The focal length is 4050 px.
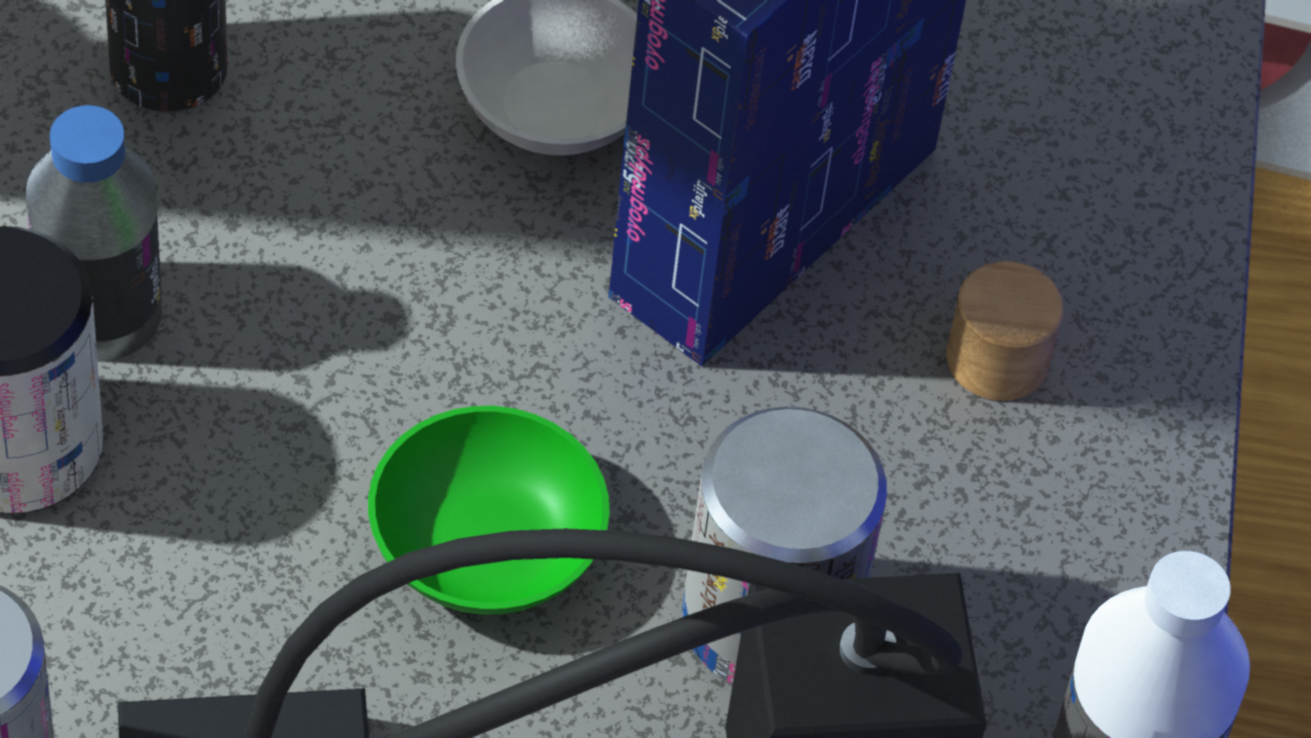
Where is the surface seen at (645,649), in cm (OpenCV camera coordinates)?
(-0.3, 9.9, 142.8)

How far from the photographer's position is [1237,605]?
107.15 inches

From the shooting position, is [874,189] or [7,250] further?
[874,189]

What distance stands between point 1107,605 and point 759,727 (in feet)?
0.464

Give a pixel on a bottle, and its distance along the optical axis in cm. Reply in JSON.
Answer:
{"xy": [103, 223], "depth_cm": 167.1}

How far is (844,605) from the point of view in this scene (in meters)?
1.405

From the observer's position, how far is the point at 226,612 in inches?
66.01

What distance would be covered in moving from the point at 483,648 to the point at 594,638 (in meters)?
0.046

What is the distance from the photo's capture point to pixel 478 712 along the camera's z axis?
1457mm

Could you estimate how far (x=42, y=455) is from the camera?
166.3cm

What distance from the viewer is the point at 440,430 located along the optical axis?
5.603 ft

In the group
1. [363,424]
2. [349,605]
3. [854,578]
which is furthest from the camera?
[363,424]

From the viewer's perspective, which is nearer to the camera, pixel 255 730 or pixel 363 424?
pixel 255 730

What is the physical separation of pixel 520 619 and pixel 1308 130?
4.595ft

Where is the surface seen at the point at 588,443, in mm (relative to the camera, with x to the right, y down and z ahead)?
(-29, 32, 1737)

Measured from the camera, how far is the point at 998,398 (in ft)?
5.781

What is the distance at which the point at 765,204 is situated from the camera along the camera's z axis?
170.6 cm

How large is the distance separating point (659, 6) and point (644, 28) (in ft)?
0.066
